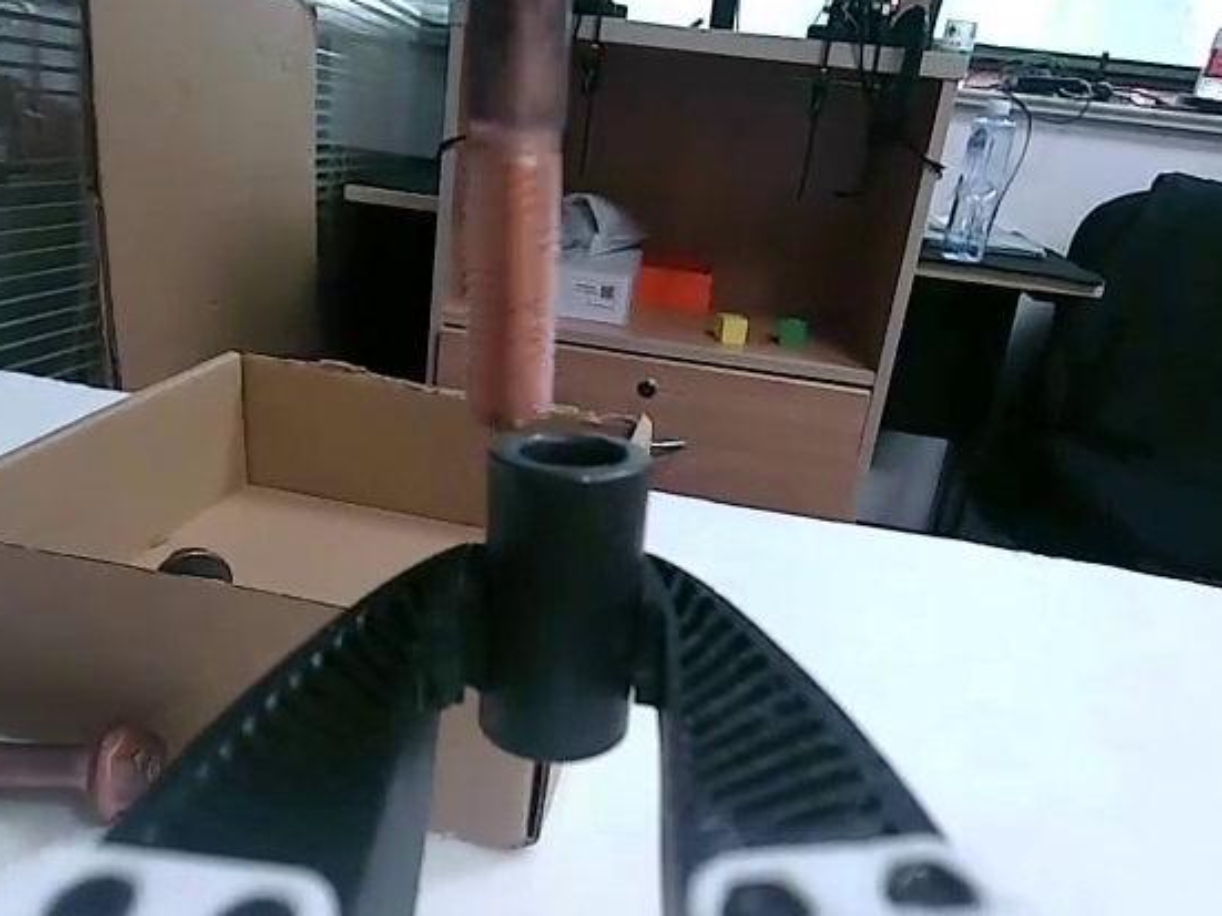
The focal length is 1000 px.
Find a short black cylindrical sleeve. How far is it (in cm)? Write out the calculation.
Position in the image: (566, 571)
Opposite edges: (552, 762), (576, 423)
Span in pixels = sqrt((576 - 552)^2 + (762 - 423)^2) = 340 px
Physical span: about 4.2 cm
Depth = focal length * physical span / span in pixels = 1000 * 4.2 / 340 = 12.4 cm
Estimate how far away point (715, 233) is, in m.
1.400
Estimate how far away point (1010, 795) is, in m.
0.257
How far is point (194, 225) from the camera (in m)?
1.202
